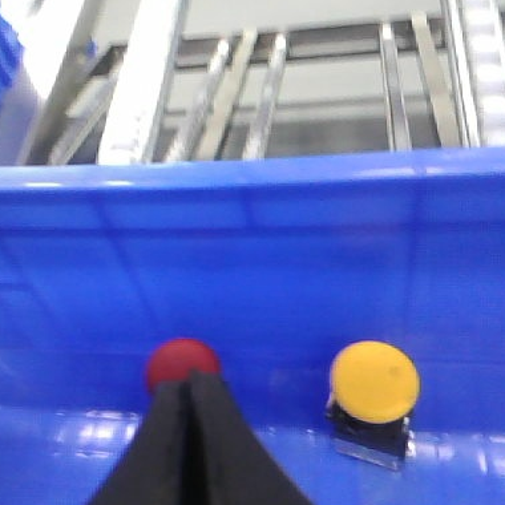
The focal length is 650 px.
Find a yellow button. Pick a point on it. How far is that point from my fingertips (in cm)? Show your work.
Where the fingertips would meet: at (191, 427), depth ≈ 11.7 cm
Yellow button: at (375, 383), depth ≈ 28.2 cm
Ahead = object depth - fingertip depth = 28.2 - 11.7 = 16.5 cm
Right of the fingertips ≈ 8.0 cm
Down from the fingertips ≈ 2.6 cm
Total distance = sqrt(ahead^2 + right^2 + down^2) = sqrt(16.5^2 + 8.0^2 + 2.6^2) = 18.5 cm
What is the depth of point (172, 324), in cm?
36.1
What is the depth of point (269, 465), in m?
0.085
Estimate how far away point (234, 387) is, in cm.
37.1
